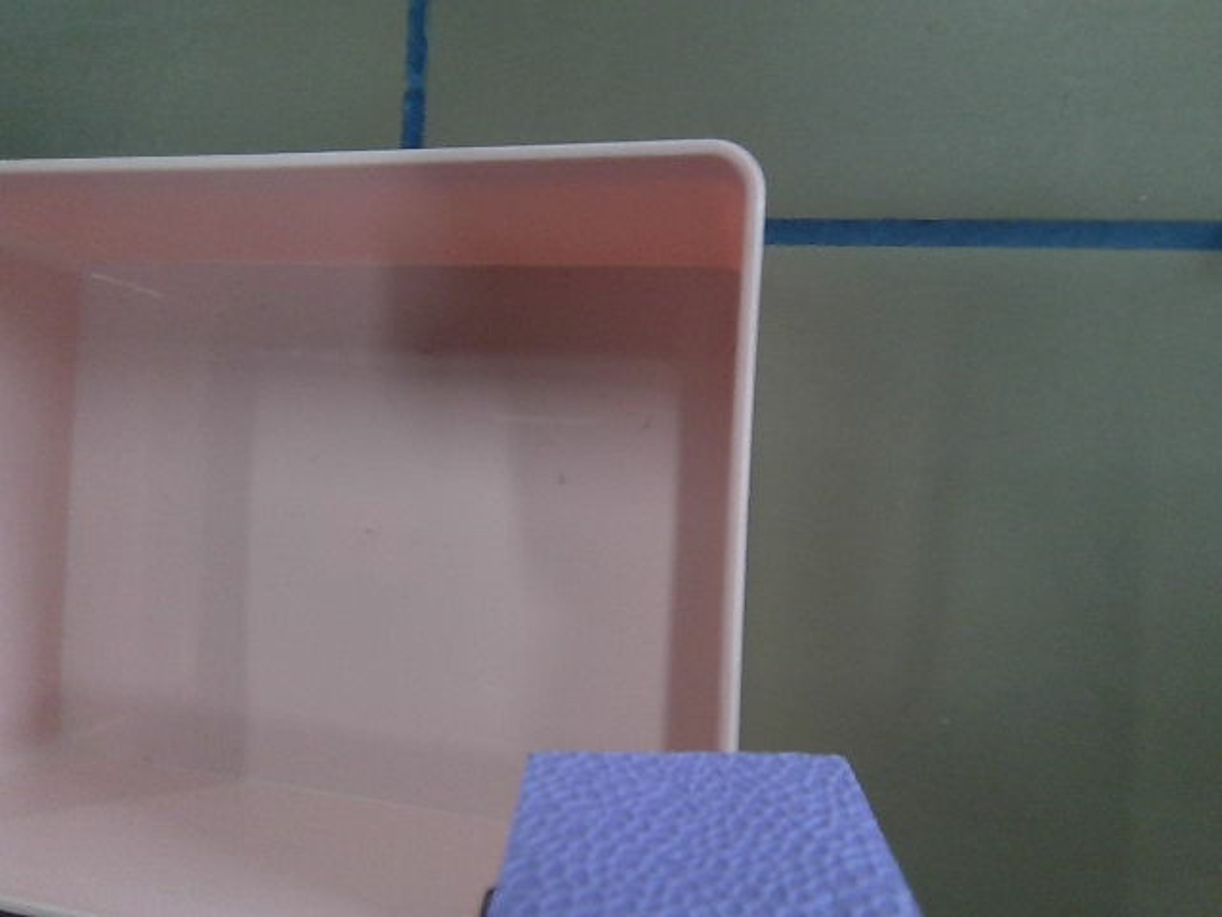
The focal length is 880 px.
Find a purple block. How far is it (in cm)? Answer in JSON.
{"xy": [621, 835], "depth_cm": 11.3}
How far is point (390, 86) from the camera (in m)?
0.37
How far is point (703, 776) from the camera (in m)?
0.12
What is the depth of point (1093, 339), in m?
0.31
